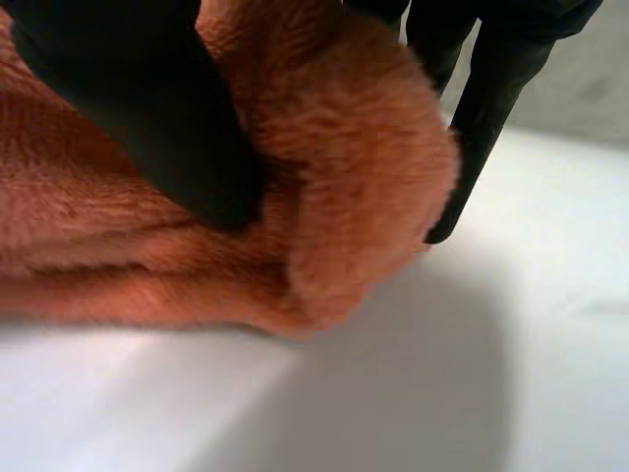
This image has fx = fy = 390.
The distance between the lens and the spot at pixel 514,161 is 362 millimeters.
The spot at pixel 494,98 lies at roughly 122 millimeters from the camera.
In this image, the depth of the spot at pixel 540,129 is roughly 582 millimeters.
The spot at pixel 466,98 and the spot at pixel 540,129 are 553 millimeters apart.
Between the spot at pixel 521,165 and the spot at pixel 510,58, the one that comes first in depth is the spot at pixel 510,58.
Looking through the camera, the spot at pixel 533,429 is about 97 millimeters away.
The distance from the spot at pixel 521,165 to the spot at pixel 494,98 is 268 millimeters.
The depth of the spot at pixel 466,98 is 128 millimeters.
